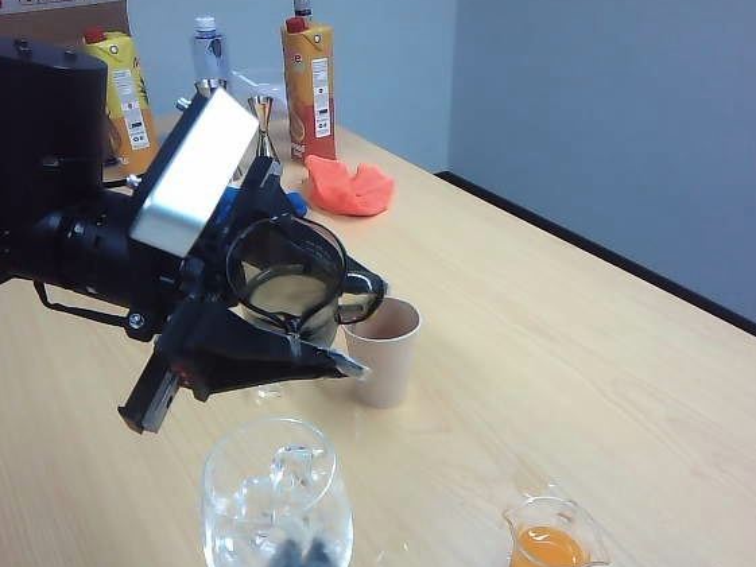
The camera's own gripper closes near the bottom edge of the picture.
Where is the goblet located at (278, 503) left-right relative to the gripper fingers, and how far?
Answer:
Around 3.8 centimetres left.
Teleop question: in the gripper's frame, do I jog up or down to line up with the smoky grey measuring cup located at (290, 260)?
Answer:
To aim directly at the smoky grey measuring cup located at (290, 260), the end effector must shift, in its own frame, down.
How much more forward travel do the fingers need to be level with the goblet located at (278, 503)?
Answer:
Still 15.3 centimetres.
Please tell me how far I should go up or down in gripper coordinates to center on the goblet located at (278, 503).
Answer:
The up/down offset of the goblet located at (278, 503) from the tool axis, in the end effector's frame, is 16.6 centimetres down.
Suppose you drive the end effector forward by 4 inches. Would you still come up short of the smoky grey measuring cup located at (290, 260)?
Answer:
yes
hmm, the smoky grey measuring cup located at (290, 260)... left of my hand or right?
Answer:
It's left for the smoky grey measuring cup located at (290, 260).
